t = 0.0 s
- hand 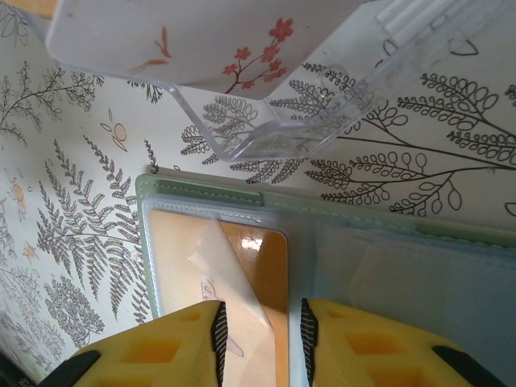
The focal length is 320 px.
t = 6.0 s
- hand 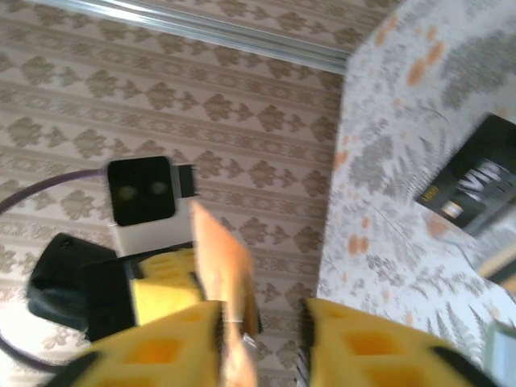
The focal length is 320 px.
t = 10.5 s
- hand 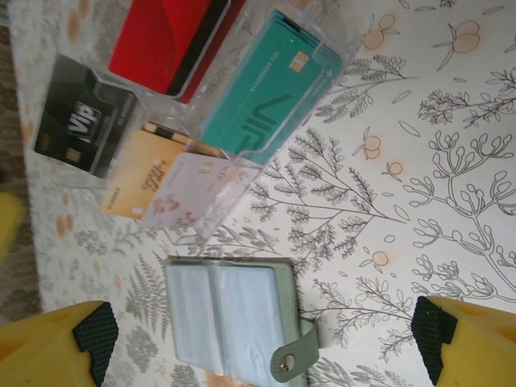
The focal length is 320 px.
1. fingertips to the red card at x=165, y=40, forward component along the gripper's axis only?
roughly 13 centimetres
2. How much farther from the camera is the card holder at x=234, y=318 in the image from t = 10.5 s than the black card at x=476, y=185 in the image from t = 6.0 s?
4 centimetres
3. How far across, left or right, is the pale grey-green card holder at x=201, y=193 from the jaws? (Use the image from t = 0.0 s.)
left: 2 centimetres
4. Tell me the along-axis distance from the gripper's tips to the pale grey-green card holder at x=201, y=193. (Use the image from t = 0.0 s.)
roughly 3 centimetres
